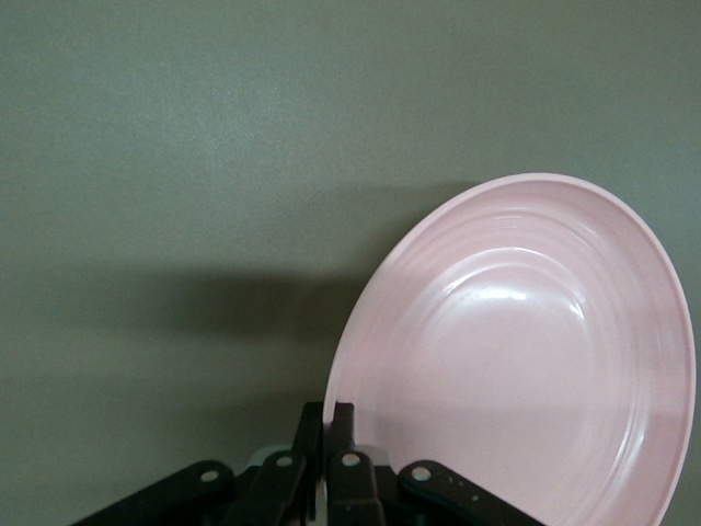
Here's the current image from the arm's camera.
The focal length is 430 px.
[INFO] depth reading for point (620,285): 205 millimetres
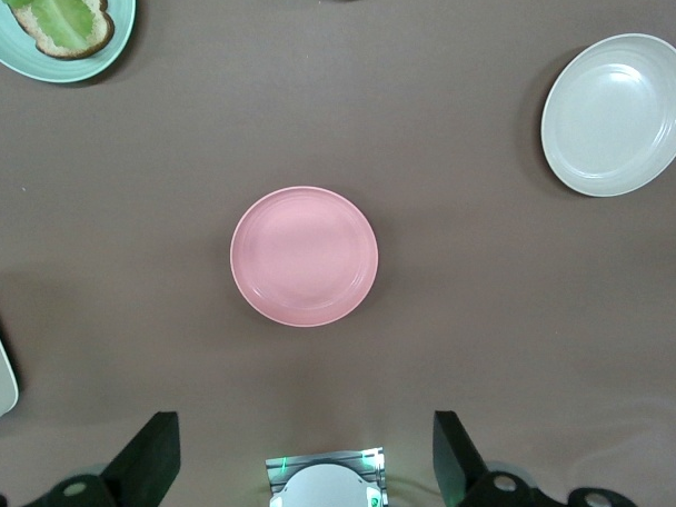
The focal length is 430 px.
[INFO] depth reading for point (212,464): 696 millimetres
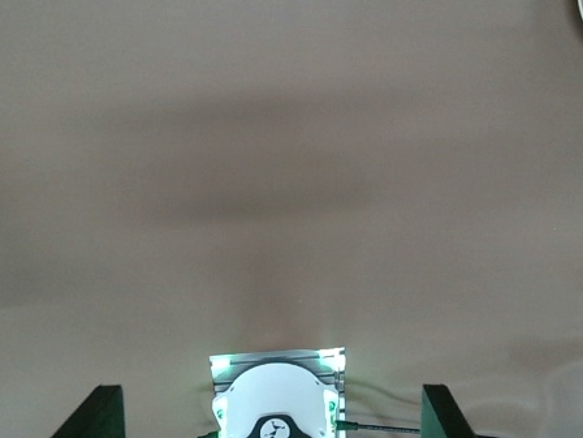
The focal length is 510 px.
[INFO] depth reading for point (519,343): 745 millimetres
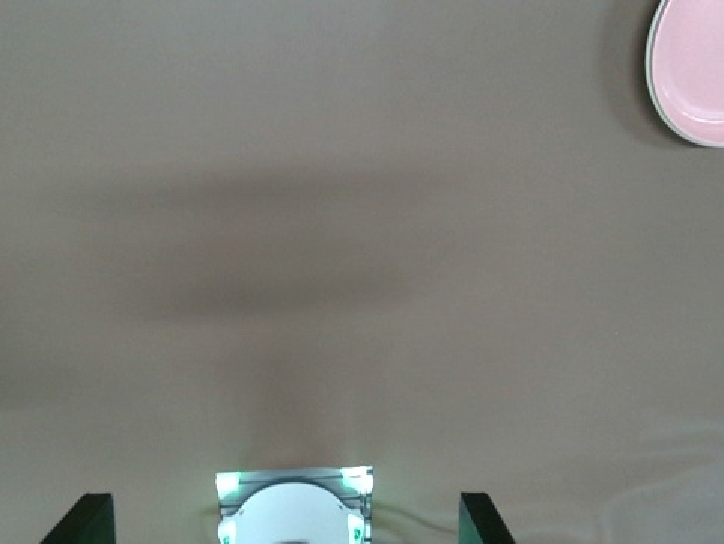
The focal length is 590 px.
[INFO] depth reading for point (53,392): 625 millimetres
